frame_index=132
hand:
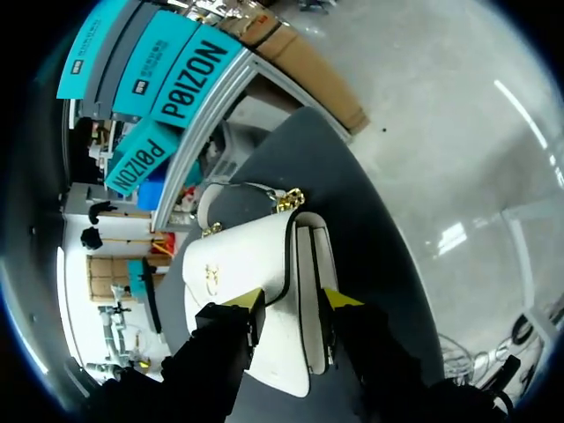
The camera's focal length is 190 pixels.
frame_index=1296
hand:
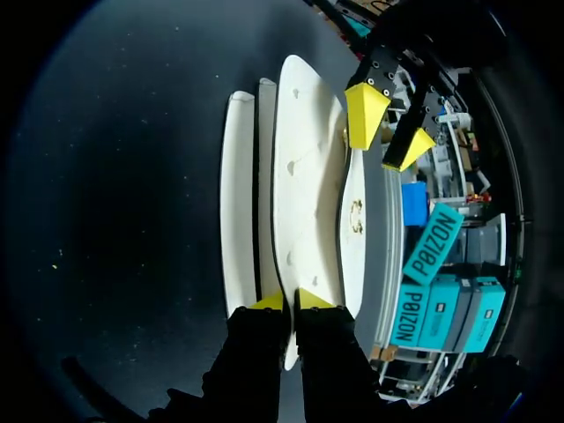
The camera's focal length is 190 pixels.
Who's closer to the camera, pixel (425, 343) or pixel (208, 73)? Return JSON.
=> {"value": "pixel (208, 73)"}
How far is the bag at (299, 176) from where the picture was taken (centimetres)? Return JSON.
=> {"value_cm": 10.1}
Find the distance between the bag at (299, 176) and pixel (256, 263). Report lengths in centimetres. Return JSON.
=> {"value_cm": 6.8}
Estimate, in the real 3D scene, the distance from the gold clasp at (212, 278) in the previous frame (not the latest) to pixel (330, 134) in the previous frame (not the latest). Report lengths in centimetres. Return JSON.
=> {"value_cm": 17.1}
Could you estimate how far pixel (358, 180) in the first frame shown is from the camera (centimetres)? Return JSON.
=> {"value_cm": 13.8}
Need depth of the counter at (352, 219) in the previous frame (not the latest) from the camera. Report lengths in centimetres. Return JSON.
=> {"value_cm": 13.8}
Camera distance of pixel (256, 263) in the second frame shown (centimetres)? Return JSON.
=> {"value_cm": 12.8}
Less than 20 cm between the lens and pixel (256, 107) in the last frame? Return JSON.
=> {"value": true}
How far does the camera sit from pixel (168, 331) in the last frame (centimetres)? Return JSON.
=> {"value_cm": 8.2}
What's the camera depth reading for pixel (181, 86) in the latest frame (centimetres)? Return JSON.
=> {"value_cm": 8.9}
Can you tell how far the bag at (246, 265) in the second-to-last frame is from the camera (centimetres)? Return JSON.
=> {"value_cm": 12.9}
